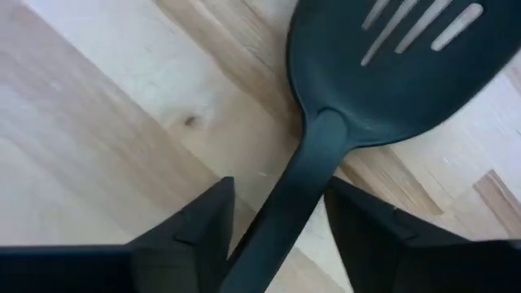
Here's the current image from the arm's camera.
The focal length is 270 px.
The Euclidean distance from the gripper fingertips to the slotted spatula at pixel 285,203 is 0.013 m.
